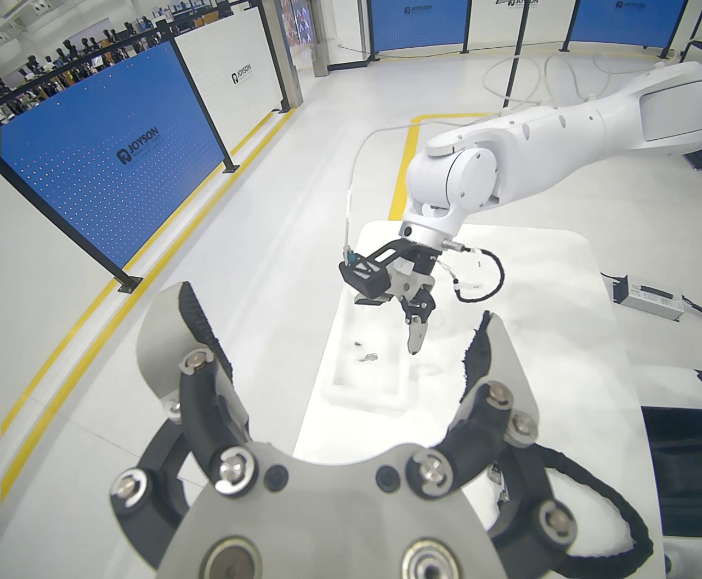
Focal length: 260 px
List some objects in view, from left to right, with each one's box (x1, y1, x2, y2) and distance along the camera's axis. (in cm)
1. blue partition panel: [2, 43, 222, 267], 160.8 cm
2. small metal part: [110, 468, 148, 508], 6.4 cm
3. white partition panel: [176, 9, 282, 151], 235.6 cm
4. small metal part: [179, 347, 214, 376], 8.6 cm
5. small metal part: [201, 537, 262, 579], 4.9 cm
6. small metal part: [214, 447, 256, 496], 6.0 cm
7. small metal part: [264, 464, 289, 492], 6.2 cm
8. blue partition panel: [371, 0, 471, 52], 374.0 cm
9. small metal part: [375, 465, 400, 493], 6.1 cm
10. small metal part: [401, 539, 461, 579], 4.8 cm
11. small metal part: [412, 449, 454, 497], 5.9 cm
12. small metal part: [486, 381, 513, 410], 8.0 cm
13. small metal part: [506, 411, 538, 447], 7.5 cm
14. small metal part: [538, 499, 577, 546], 5.8 cm

